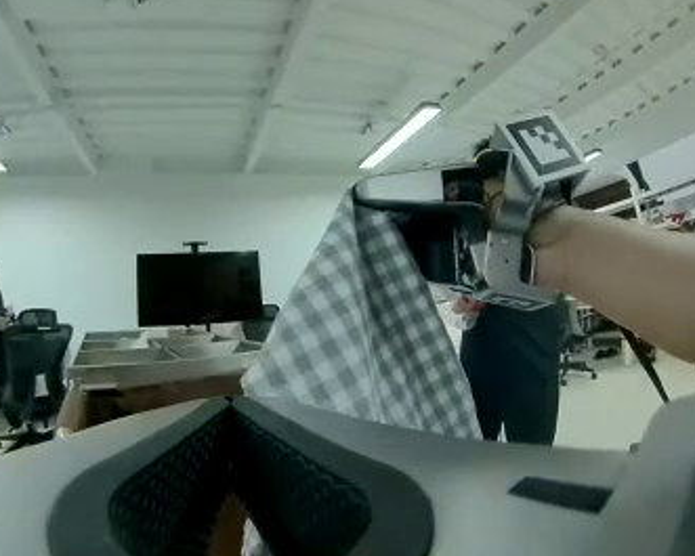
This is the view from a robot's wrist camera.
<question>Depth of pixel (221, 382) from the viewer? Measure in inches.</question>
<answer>22.1 inches.</answer>
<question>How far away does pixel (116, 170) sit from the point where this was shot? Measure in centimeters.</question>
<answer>273.4 centimeters.</answer>
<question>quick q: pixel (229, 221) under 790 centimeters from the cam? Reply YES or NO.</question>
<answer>YES.</answer>
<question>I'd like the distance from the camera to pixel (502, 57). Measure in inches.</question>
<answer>91.1 inches.</answer>
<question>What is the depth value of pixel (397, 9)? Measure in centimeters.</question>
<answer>172.3 centimeters.</answer>
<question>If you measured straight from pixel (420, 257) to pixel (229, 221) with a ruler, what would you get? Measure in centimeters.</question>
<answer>340.3 centimeters.</answer>
